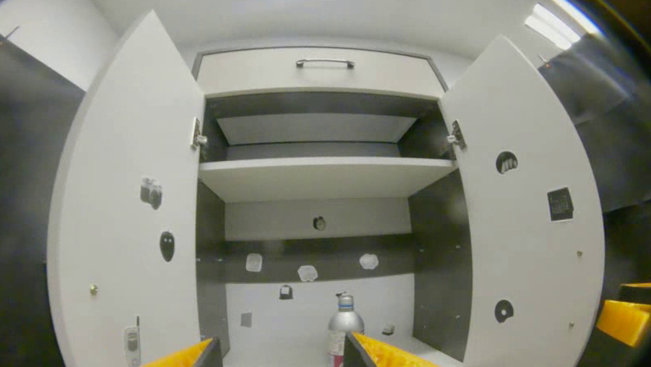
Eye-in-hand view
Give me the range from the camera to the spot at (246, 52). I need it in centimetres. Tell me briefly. In this image, the depth of the spot at (246, 52) is roughly 47.6 cm.
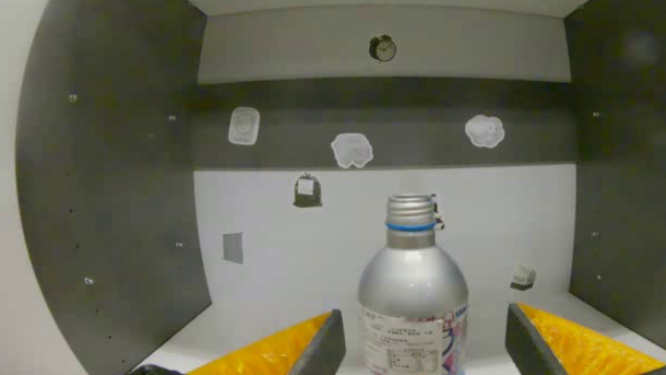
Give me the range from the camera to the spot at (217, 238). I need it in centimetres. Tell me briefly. In this image, the depth of the spot at (217, 238) is roughly 41.8 cm.
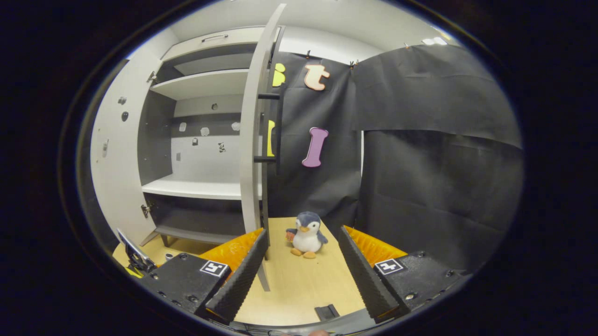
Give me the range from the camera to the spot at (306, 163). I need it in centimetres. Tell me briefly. In this image, the depth of the spot at (306, 163) is roughly 89.6 cm.
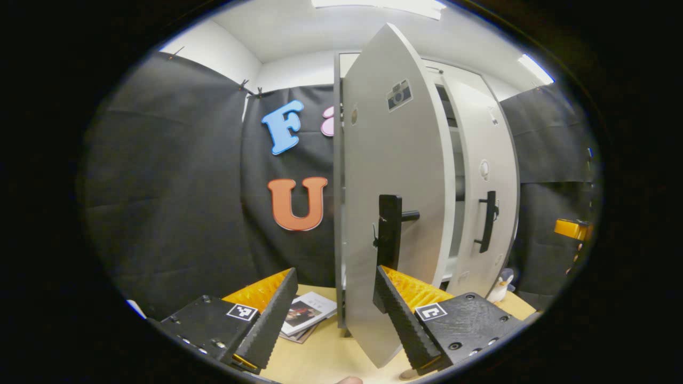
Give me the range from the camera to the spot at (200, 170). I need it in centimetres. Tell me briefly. In this image, the depth of the spot at (200, 170) is roughly 56.3 cm.
